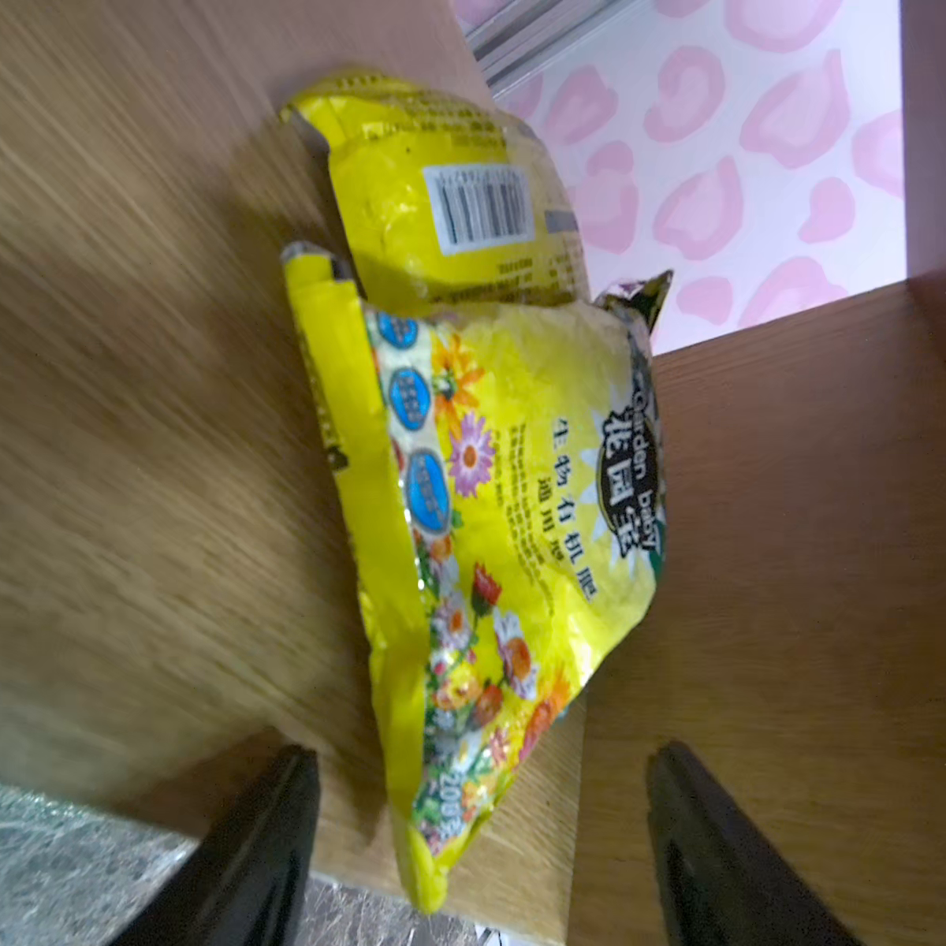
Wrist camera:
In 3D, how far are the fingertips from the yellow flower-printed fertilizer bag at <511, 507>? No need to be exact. ~2 in.
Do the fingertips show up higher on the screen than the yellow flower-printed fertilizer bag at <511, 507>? No.
